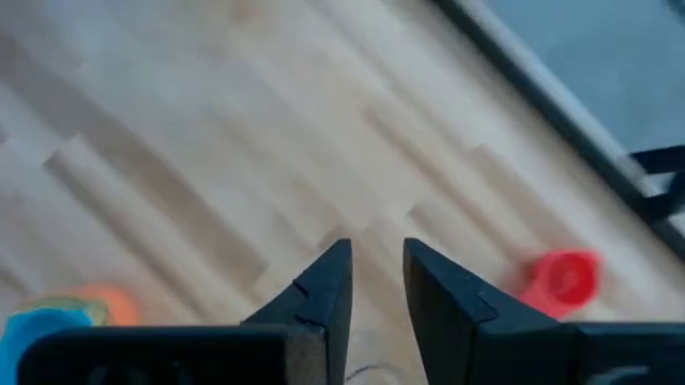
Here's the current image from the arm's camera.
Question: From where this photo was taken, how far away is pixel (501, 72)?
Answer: It's roughly 38.2 cm from the lens.

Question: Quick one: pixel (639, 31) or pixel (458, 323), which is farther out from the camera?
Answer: That would be pixel (639, 31).

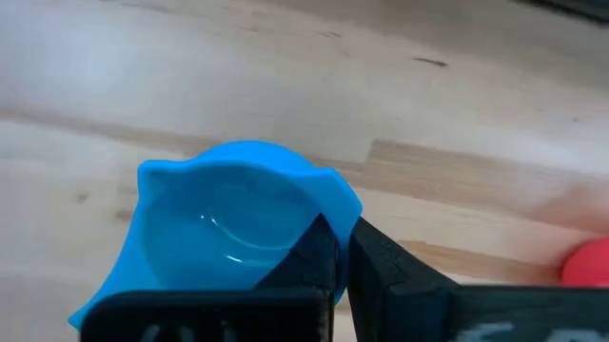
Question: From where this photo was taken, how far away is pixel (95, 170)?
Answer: It's roughly 14.4 cm from the lens.

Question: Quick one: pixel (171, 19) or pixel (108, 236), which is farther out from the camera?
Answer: That would be pixel (108, 236).

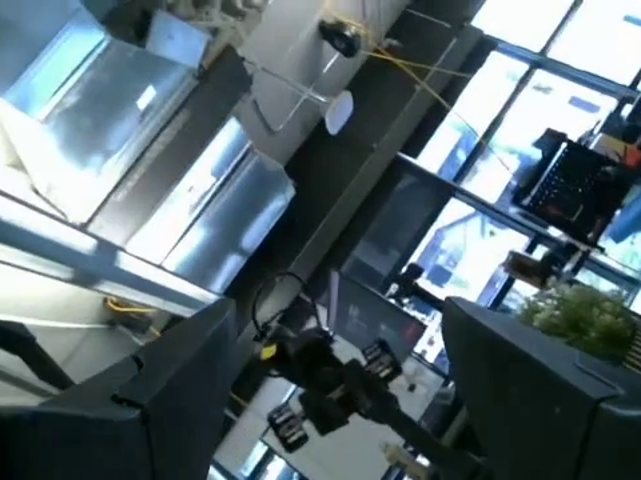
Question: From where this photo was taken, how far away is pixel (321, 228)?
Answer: It's roughly 304.1 cm from the lens.

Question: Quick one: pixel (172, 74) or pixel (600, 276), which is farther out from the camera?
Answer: That would be pixel (600, 276).

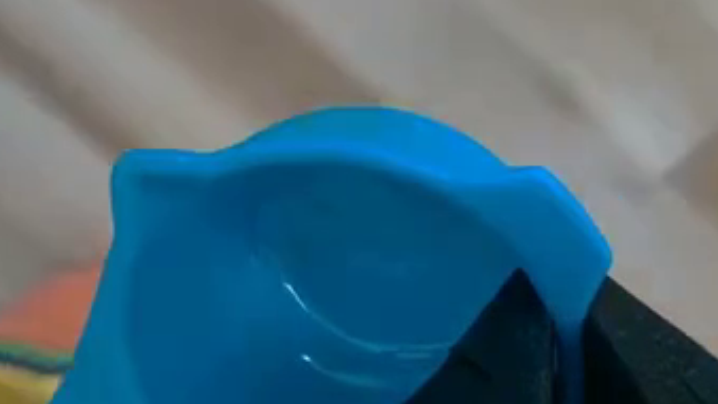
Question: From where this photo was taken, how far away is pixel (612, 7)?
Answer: It's roughly 19.7 cm from the lens.

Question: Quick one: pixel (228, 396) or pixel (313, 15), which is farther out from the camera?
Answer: That would be pixel (313, 15).

